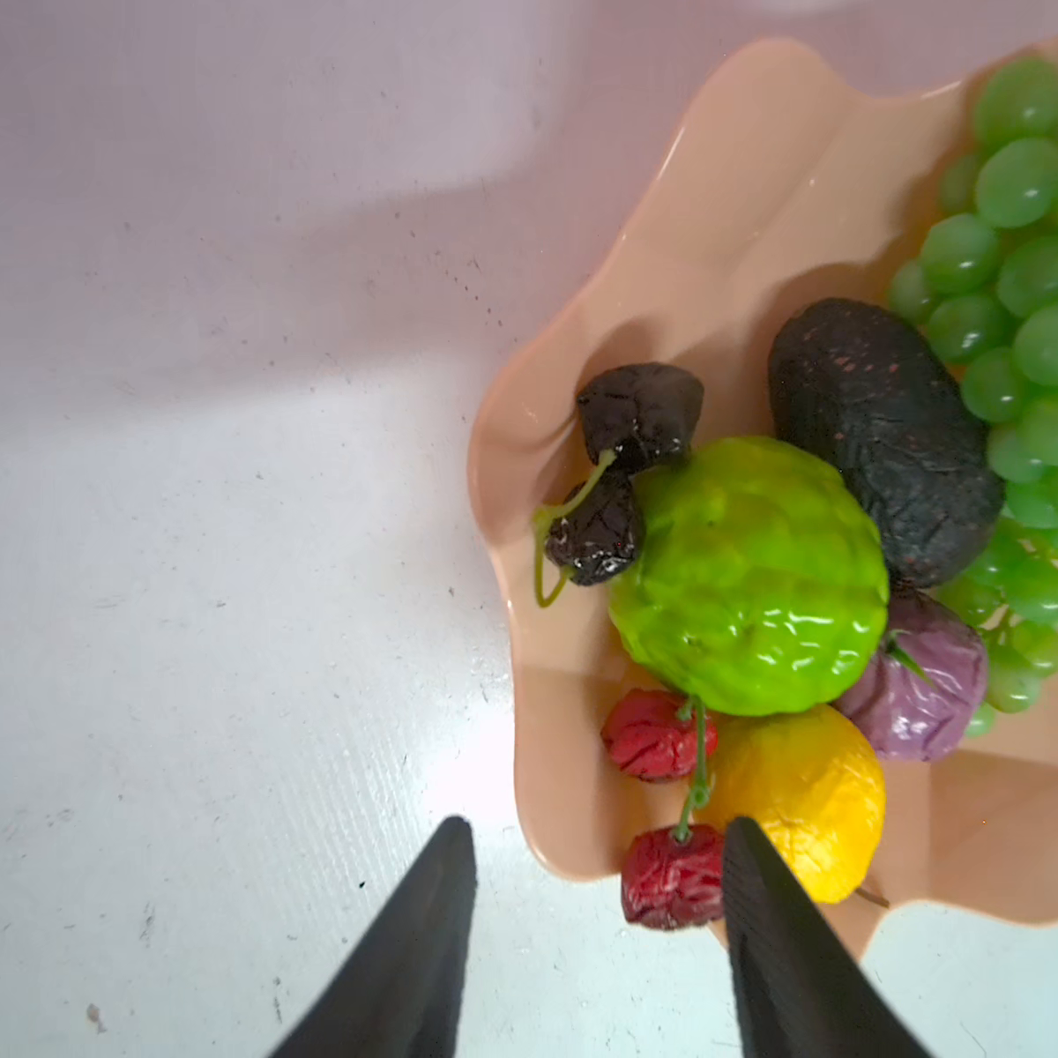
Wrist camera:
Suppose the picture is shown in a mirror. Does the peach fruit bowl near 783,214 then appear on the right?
No
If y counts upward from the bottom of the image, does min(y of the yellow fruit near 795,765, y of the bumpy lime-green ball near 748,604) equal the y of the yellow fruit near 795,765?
Yes
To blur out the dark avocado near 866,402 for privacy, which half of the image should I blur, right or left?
Right
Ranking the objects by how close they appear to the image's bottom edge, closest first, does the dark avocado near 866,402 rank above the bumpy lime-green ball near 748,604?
No
